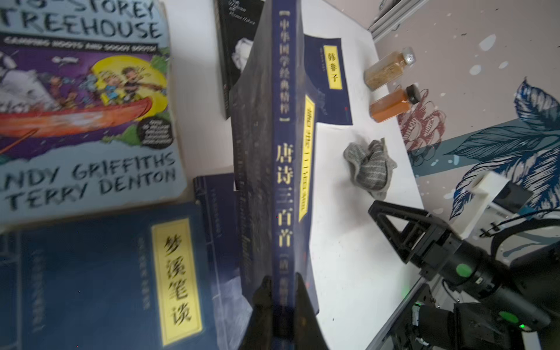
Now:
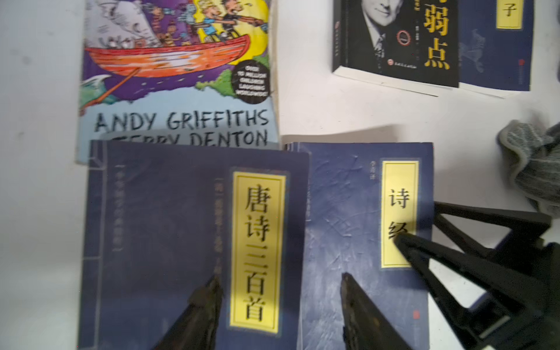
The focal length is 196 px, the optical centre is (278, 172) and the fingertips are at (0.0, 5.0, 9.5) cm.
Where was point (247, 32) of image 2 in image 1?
[149, 95]
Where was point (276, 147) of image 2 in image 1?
[184, 181]
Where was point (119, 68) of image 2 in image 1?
[11, 131]
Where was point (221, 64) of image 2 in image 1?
[126, 121]
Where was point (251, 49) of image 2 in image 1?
[153, 108]
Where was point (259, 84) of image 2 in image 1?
[163, 134]
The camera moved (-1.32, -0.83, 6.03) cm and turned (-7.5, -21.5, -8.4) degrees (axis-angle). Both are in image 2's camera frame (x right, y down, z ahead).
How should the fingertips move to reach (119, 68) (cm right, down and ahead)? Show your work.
In image 1: (11, 131)
Lens distortion: small
Corrected for the turn = (11, 131) rotated by (7.5, 21.5, 8.4) degrees = (156, 96)
Parallax in x = 156 - 119 = 37 px
Pixels from centre = 156 - 278 = -122 px
Depth = (focal length * move right - pixels from centre * move ahead) / parallax = (196 * (-1.32) - (-122) * 6.03) / 37 = (-258.72 - (-735.66)) / 37 = 476.94 / 37 = 12.9 cm
Right of the camera: about -10.5 cm
Down from the camera: about -6.4 cm
Offset = (right, down, depth) - fingertips = (-10.5, -6.4, 12.9) - (0.0, 5.0, 9.5) = (-10.5, -11.4, 3.4) cm
Would closing now pinch that exact spot? no
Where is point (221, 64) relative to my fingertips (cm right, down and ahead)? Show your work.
In image 1: (126, 121)
Lens distortion: small, but non-square pixels can throw off triangulation
Estimated depth: about 14.4 cm
Right of the camera: about -4.2 cm
Down from the camera: about -7.5 cm
Offset = (right, down, depth) - fingertips = (-4.2, -7.5, 14.4) - (0.0, 5.0, 9.5) = (-4.2, -12.5, 4.9) cm
Would closing now pinch that exact spot? no
